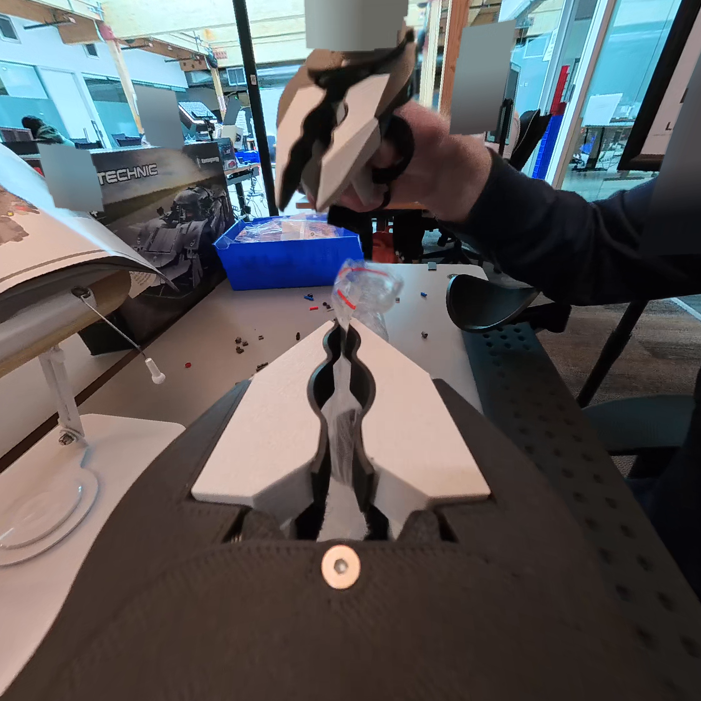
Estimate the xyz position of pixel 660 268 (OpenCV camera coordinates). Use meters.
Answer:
(0.322, -0.085, 0.335)

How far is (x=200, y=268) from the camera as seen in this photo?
24.38 inches

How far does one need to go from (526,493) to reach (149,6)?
25.601 ft

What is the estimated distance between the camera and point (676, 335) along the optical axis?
5.527 ft

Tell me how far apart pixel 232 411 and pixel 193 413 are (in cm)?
33.4

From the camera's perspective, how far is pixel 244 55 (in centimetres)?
120.5

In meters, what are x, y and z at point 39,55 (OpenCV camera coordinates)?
(-4.938, -4.646, 4.773)

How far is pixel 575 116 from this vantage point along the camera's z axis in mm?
3227

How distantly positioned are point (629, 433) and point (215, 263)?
30.64 inches

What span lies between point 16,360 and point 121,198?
1.116ft

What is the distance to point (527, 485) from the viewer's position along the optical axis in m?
0.066

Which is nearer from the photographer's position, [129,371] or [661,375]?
[129,371]

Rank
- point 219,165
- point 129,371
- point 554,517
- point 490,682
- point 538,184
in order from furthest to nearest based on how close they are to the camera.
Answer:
point 219,165
point 129,371
point 538,184
point 554,517
point 490,682

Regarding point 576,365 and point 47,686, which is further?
point 576,365

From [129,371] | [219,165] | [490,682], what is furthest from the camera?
[219,165]

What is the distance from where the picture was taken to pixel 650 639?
0.184m

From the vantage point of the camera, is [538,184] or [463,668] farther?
[538,184]

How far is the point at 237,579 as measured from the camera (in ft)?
0.154

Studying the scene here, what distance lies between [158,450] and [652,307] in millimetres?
2622

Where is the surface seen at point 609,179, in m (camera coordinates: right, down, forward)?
(2.920, -1.933, 3.635)

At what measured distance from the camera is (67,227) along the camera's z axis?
8.89 inches

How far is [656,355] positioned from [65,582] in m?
2.157

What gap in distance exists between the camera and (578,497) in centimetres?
25.4
